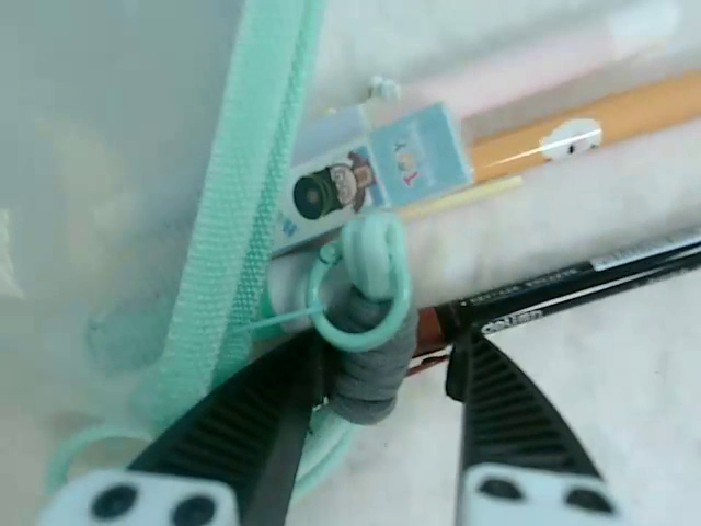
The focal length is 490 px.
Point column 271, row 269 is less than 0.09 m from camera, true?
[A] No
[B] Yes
[A]
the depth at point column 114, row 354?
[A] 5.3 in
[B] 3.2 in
[A]
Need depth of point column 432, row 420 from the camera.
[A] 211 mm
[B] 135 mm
[B]
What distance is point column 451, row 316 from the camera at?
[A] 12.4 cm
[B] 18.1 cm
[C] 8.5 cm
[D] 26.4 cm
[A]
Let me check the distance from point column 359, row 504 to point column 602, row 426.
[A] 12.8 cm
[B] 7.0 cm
[B]
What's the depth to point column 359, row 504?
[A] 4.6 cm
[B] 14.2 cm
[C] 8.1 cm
[B]
